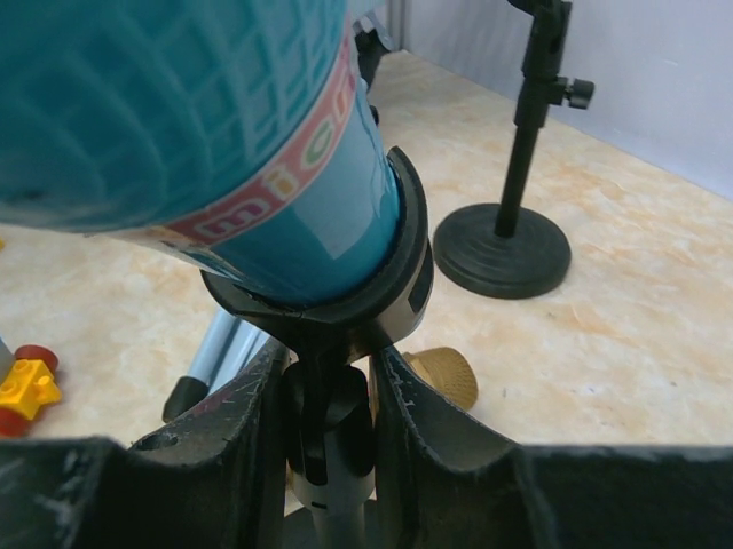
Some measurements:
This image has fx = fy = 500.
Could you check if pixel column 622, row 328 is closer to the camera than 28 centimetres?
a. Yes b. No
b
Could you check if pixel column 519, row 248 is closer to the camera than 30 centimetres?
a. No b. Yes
a
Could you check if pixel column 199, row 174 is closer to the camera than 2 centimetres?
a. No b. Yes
a
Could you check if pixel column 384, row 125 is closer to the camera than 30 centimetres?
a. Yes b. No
b
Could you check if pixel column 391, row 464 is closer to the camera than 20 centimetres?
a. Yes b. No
a
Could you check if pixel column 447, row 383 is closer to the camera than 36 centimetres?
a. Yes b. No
a
